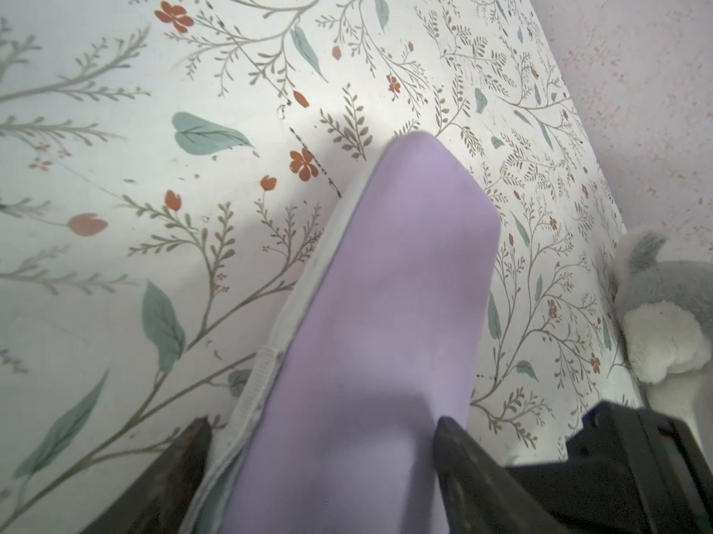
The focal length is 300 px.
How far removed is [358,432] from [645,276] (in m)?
0.40

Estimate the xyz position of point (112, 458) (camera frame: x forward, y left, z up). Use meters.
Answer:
(0.083, 0.073, -0.054)

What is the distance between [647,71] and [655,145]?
0.299 feet

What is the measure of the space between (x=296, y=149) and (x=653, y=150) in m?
0.55

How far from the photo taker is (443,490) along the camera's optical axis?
0.09 meters

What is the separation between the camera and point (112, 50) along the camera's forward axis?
0.348ft

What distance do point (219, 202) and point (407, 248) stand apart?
0.259ft

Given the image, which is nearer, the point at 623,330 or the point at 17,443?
the point at 17,443

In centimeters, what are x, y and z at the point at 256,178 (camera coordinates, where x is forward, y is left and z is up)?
(13.1, 4.5, 3.8)

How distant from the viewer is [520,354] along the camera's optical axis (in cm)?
23.0

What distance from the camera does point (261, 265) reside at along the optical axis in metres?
0.12

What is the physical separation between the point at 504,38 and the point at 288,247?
38.9cm

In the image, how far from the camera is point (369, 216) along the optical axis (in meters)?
0.12

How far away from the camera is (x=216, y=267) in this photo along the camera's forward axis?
0.370 ft

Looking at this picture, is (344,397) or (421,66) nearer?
(344,397)

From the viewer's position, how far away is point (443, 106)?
0.820ft

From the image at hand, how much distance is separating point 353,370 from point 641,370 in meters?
0.39

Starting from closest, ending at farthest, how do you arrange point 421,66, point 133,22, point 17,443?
point 17,443
point 133,22
point 421,66

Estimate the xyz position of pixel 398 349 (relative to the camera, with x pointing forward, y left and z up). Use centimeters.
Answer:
(10.6, -1.4, -2.7)

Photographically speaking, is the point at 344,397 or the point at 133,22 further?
the point at 133,22

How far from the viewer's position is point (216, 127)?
125 mm

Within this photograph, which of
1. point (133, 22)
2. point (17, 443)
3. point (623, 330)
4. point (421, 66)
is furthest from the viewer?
point (623, 330)

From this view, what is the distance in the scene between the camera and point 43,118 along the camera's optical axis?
8.9 cm
